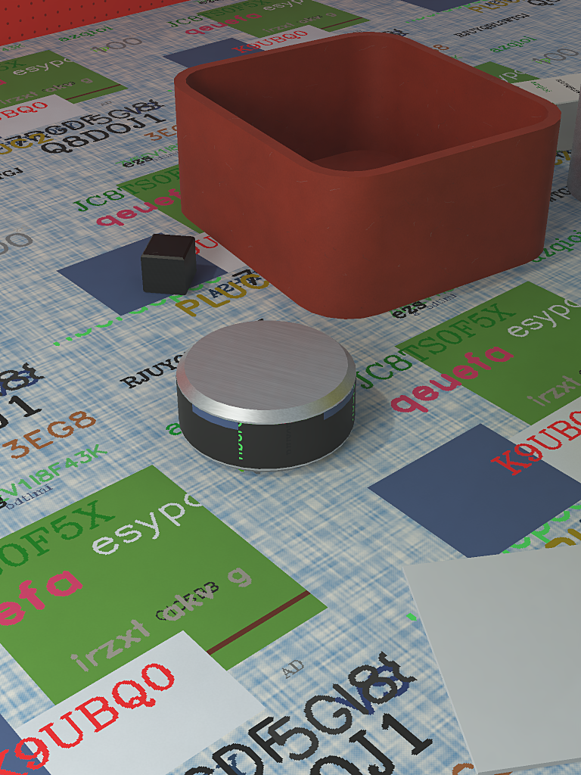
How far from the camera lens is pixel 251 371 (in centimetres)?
55.9

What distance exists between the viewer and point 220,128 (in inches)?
27.25

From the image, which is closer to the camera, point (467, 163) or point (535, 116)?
point (467, 163)

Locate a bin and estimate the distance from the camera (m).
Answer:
(362, 126), 0.840 m

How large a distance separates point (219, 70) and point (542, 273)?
240 millimetres

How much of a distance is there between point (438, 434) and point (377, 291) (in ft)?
0.38

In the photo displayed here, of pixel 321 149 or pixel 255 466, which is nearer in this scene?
pixel 255 466

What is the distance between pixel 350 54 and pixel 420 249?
210 millimetres

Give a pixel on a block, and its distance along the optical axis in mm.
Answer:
[169, 264], 676 mm

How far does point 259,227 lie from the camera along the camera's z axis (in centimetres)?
69.0

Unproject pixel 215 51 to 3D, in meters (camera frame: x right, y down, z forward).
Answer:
(-0.064, -0.288, 1.032)

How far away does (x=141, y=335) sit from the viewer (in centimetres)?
65.2

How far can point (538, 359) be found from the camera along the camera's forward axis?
0.63m

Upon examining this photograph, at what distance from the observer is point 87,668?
0.46m

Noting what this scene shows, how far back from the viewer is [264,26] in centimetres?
108.8

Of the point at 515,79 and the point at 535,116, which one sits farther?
the point at 515,79

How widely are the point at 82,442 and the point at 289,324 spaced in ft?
0.38

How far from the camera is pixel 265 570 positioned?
0.50 meters

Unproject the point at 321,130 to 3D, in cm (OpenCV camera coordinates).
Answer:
(2.2, -17.7, 82.7)
